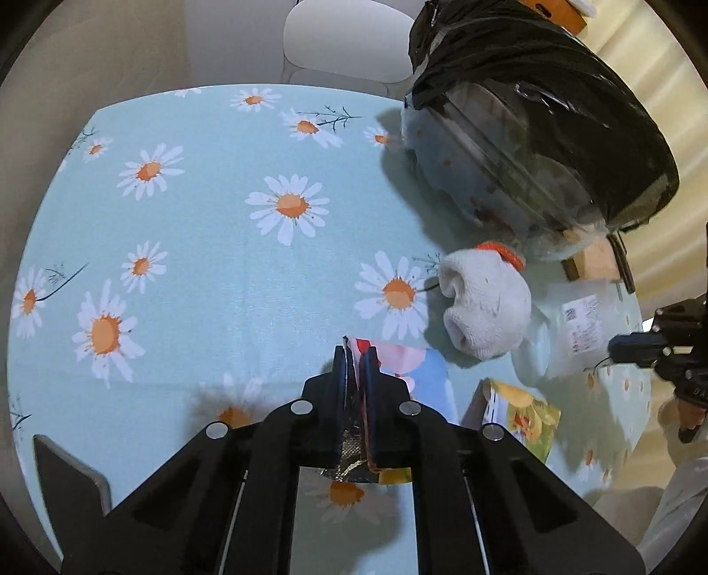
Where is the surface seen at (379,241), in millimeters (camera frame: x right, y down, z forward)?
(19, -34, 196)

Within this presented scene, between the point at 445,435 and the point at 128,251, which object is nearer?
the point at 445,435

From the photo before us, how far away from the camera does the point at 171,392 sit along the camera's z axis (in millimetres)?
122

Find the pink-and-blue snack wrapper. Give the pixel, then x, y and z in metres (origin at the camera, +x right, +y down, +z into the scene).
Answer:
[412, 363], at (0.033, 0.042, 0.146)

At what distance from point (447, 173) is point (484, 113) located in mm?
60

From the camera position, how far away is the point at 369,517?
0.12 meters

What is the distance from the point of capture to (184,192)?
16.6 cm

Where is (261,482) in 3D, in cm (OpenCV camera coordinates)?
(-2.1, 4.5, 4.8)

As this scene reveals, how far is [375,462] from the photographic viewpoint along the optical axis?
6.5cm

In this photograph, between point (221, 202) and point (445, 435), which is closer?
point (445, 435)

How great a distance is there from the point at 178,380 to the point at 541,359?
0.29m

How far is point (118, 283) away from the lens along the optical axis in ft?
0.43

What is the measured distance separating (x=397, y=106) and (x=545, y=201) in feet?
0.76

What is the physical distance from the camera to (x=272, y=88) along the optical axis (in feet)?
0.78

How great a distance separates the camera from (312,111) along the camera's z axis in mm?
235

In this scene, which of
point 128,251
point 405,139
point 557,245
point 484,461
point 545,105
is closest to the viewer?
point 484,461

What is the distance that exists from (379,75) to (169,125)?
70.8cm

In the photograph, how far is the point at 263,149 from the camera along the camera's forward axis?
199mm
